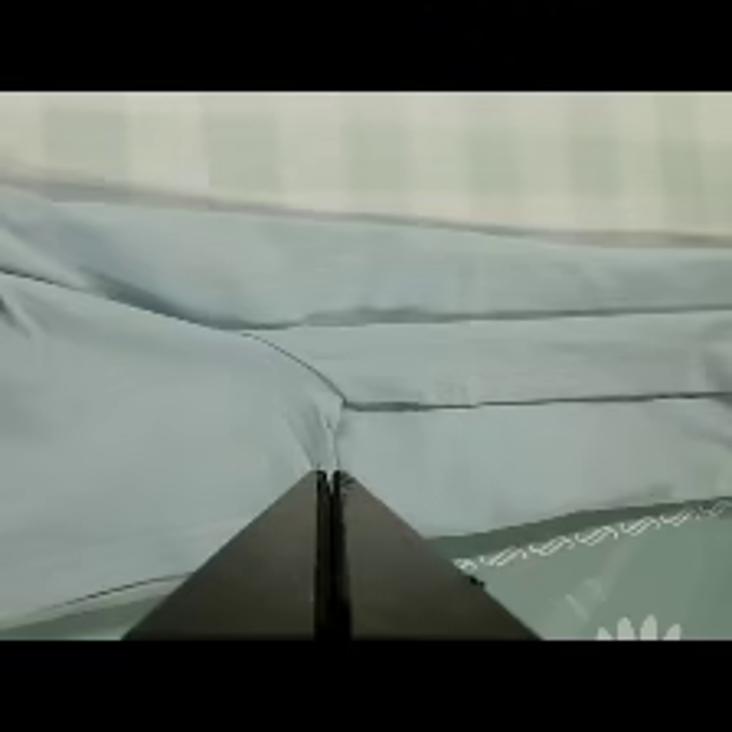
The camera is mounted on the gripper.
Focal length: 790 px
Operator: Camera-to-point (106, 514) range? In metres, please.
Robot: 0.361 meters.
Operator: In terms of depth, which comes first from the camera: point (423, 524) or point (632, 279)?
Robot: Point (423, 524).
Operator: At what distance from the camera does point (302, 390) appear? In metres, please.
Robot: 0.405 meters.
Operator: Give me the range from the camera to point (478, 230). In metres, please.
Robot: 0.458 meters.
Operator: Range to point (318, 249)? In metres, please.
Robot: 0.416 meters.
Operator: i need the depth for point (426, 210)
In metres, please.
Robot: 0.445 meters.
